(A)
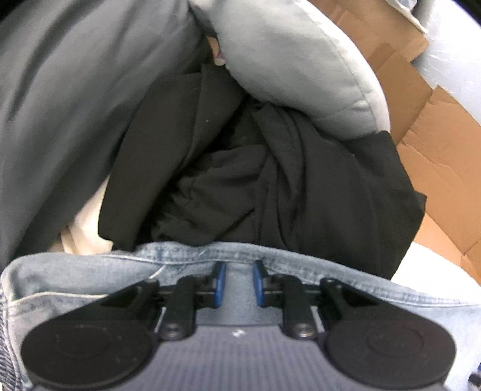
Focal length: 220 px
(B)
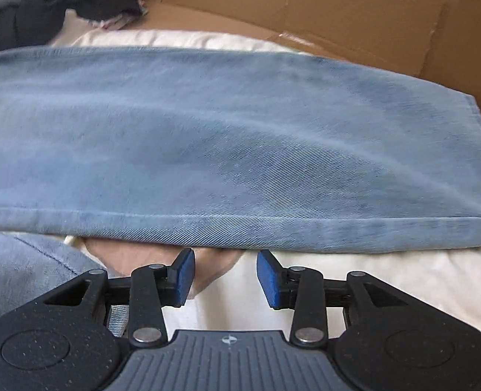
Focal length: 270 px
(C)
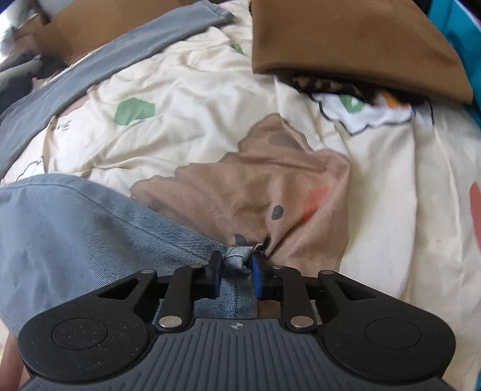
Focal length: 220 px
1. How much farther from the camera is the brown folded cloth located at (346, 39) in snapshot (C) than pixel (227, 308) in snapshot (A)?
0.03 m
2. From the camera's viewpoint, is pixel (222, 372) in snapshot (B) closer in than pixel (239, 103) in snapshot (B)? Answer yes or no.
Yes
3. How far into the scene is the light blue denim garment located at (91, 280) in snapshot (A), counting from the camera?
0.12 m
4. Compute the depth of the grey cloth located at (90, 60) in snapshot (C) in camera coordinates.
0.37 m
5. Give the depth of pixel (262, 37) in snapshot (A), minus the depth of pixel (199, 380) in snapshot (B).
0.08 m
